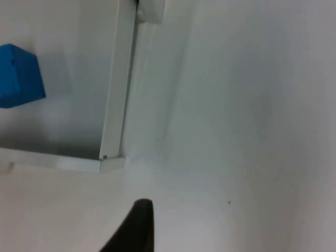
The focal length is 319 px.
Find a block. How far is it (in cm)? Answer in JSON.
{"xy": [18, 76], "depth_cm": 31.7}
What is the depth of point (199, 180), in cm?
33.5
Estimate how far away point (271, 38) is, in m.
0.348
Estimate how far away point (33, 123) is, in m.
0.370
